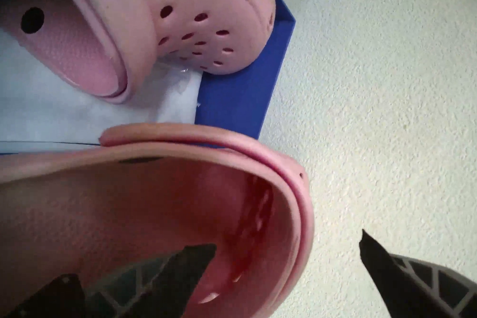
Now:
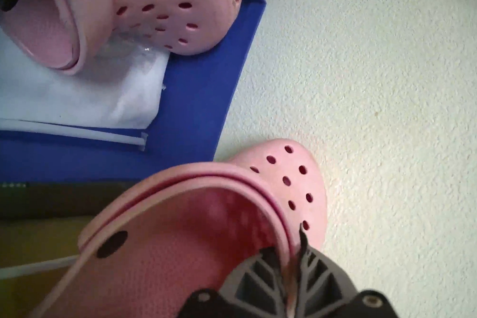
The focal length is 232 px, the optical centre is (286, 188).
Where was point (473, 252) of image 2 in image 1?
out of view
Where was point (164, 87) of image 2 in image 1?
[198, 104]
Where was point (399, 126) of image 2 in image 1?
[428, 139]
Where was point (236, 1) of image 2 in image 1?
[270, 25]
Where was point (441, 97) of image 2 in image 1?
[469, 110]
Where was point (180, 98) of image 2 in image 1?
[214, 115]
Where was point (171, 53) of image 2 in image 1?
[205, 73]
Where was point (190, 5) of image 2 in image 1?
[228, 32]
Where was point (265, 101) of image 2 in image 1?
[294, 114]
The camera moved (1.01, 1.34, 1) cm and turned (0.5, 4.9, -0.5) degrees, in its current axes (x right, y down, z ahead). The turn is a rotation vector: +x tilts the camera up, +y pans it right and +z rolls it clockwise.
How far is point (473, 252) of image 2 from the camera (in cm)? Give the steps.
In image 1: out of view, so can't triangulate
Estimated depth ≈ 17.3 cm
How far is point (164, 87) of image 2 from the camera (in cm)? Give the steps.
In image 1: (198, 104)
Lens distortion: too large to triangulate
Estimated depth ≈ 20.4 cm
